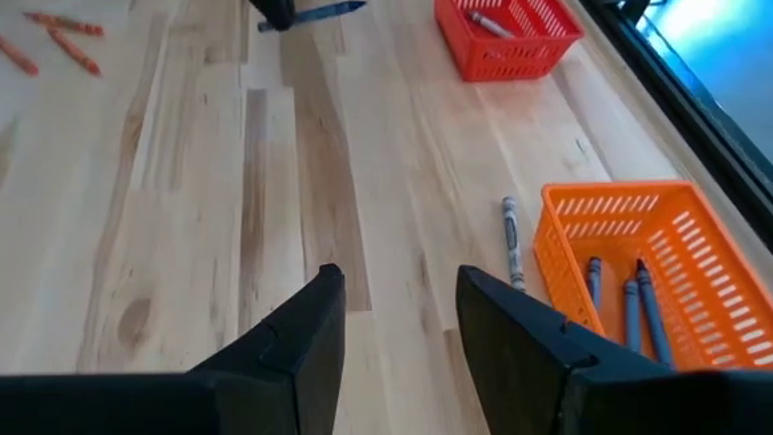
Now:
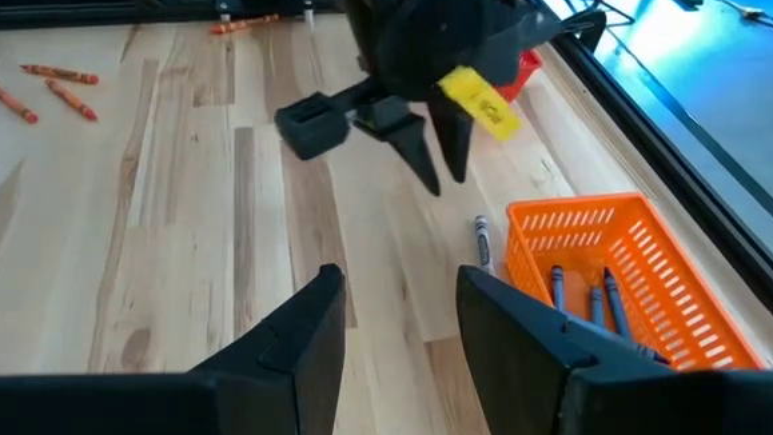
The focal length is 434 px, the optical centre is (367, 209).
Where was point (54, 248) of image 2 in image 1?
[50, 210]
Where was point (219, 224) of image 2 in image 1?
[227, 192]
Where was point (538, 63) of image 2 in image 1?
[580, 33]
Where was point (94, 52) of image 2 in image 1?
[99, 2]
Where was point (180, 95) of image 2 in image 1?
[190, 52]
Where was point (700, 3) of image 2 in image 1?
out of view
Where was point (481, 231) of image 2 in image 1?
[508, 213]
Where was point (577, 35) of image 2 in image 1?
[620, 5]
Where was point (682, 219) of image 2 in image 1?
[728, 212]
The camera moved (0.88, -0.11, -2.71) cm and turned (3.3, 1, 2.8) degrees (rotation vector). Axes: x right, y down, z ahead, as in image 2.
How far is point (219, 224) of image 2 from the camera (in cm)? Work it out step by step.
Match in image 1: (227, 192)
Lens distortion: small
Corrected for the turn = (227, 192) rotated by (-3.3, -1, -2.8) degrees = (219, 224)
Shift in x = 219 - 219 = 0 px, too small to triangulate
Depth ≈ 36.4 cm
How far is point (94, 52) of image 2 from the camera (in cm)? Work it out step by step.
Match in image 1: (99, 2)
Lens distortion: small
Corrected for the turn = (99, 2) rotated by (-3.3, -1, -2.8) degrees = (86, 43)
Shift in y = 43 - 52 = -9 px, too small to triangulate
Depth ≈ 50.9 cm
